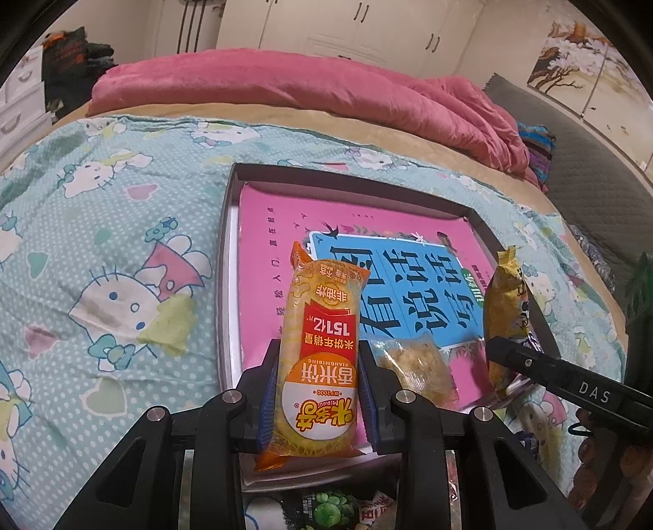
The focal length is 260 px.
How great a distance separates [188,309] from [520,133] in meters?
1.886

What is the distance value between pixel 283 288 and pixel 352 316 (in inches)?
2.80

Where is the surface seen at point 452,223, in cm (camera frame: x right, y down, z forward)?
(16.4, -5.6, 30.7)

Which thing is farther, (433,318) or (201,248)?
(433,318)

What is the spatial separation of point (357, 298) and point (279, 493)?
10.6cm

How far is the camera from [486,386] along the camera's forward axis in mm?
164

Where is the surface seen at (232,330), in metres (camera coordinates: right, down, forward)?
(-0.053, 0.037, 0.137)

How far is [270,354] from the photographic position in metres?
0.098

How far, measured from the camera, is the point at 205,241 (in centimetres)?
16.9

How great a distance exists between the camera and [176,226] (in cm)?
17.2

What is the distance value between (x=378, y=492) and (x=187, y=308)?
0.486 feet

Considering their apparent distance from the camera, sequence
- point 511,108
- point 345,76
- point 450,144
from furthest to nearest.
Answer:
point 511,108, point 450,144, point 345,76

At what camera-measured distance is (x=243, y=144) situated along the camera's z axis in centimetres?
28.9

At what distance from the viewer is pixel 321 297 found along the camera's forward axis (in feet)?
0.357

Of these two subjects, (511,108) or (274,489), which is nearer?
(274,489)

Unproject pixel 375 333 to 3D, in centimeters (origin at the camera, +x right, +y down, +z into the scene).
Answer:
(3.4, 4.6, 16.9)

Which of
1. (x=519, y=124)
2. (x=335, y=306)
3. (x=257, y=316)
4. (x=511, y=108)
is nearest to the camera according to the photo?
(x=335, y=306)

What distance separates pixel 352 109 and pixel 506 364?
551 mm

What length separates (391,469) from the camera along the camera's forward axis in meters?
0.103

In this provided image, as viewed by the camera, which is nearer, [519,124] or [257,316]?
[257,316]

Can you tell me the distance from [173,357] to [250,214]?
12.6 centimetres

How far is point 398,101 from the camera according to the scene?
54.2cm

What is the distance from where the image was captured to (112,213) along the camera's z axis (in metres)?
0.162
